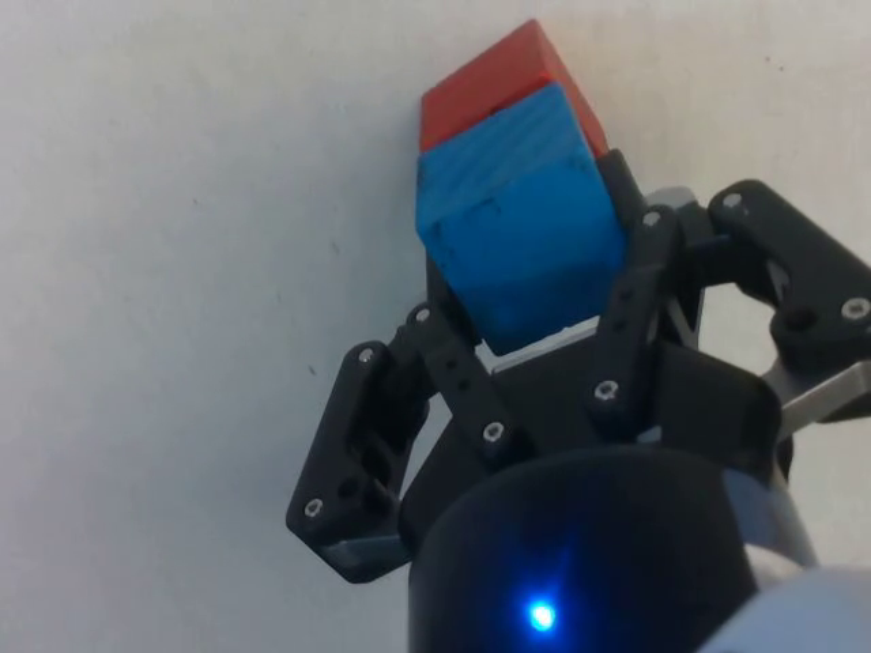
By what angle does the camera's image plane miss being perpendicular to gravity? about 37 deg
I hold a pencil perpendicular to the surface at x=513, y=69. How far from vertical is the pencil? about 88 deg
